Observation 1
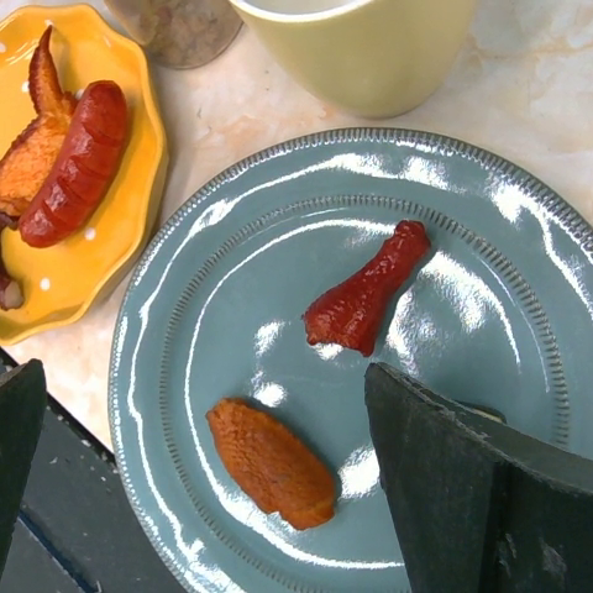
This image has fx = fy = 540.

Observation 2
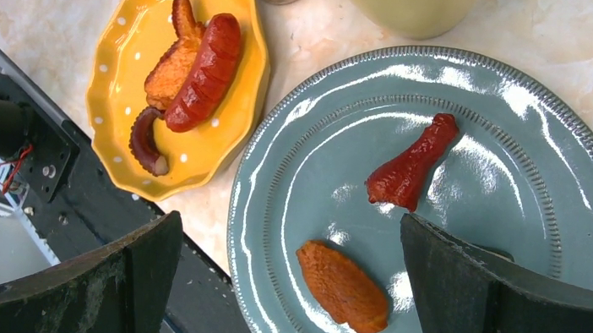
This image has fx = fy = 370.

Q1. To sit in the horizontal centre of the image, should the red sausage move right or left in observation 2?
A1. right

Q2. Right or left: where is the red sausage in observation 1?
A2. left

